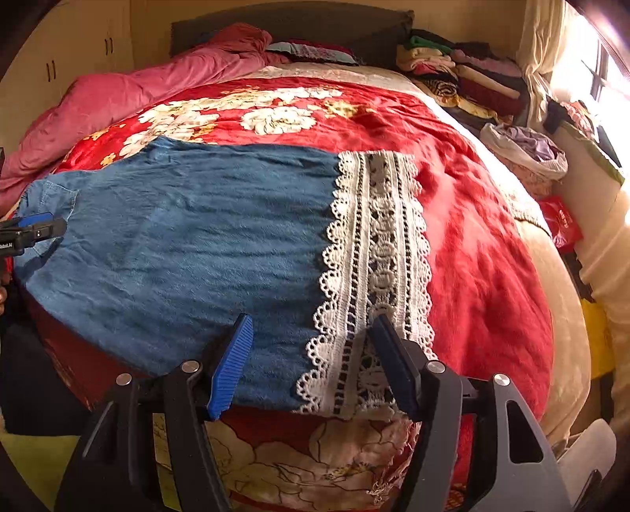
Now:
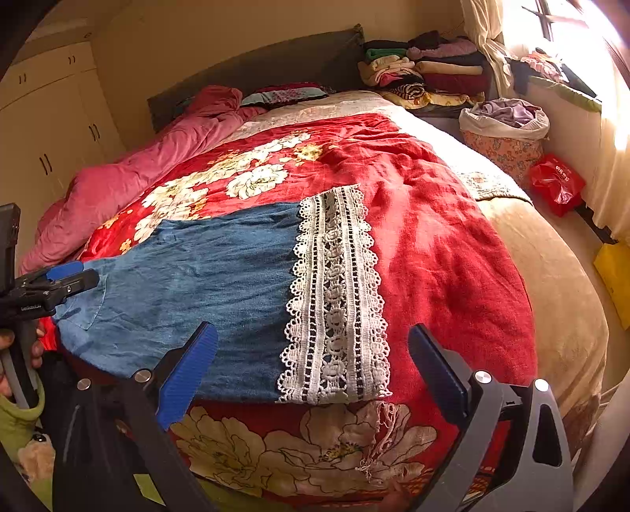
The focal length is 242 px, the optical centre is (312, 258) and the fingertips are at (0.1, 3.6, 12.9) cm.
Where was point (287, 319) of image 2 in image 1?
[317, 300]
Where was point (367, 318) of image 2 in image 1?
[416, 321]
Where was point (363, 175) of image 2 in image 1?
[407, 149]
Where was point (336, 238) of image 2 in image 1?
[387, 209]
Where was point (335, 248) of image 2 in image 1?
[386, 221]
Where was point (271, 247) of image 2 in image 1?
[299, 196]
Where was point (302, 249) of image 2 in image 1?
[342, 208]
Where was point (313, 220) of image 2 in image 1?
[355, 179]
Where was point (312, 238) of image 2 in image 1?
[354, 199]
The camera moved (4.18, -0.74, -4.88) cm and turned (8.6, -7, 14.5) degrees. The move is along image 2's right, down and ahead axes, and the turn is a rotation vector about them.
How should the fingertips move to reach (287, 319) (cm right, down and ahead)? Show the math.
In image 1: (317, 300)
Lens distortion: small
Without the rotation = (317, 300) rotated by (-8.6, 7, -14.5) degrees = (363, 333)
Parallax in x = 363 - 287 = 76 px
Pixels from centre = 363 - 312 = 51 px
Depth = (focal length * move right - pixels from centre * move ahead) / parallax = (242 * 4.18 - 51 * (-4.88)) / 76 = (1011.56 - (-248.88)) / 76 = 1260.44 / 76 = 16.6 cm
Right of the camera = (x - centre x) * depth / focal length = (287 - 312) * 16.6 / 242 = -1.7 cm
Down from the camera = (y - centre y) * depth / focal length = (319 - 258) * 16.6 / 242 = 4.2 cm
Offset = (right, down, depth) - fingertips = (-1.7, 4.2, 16.6) - (0.1, 3.6, 12.9) = (-1.8, 0.6, 3.7) cm
Between the fingers? no
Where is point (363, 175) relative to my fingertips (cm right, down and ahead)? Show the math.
In image 1: (407, 149)
Lens distortion: too large to triangulate
Estimated depth ≈ 28.7 cm
Right of the camera ≈ 6.3 cm
Down from the camera ≈ -10.4 cm
Offset = (right, down, depth) - fingertips = (6.3, -10.4, 28.7) - (0.1, 3.6, 12.9) = (6.2, -14.0, 15.8) cm
Between the fingers? no
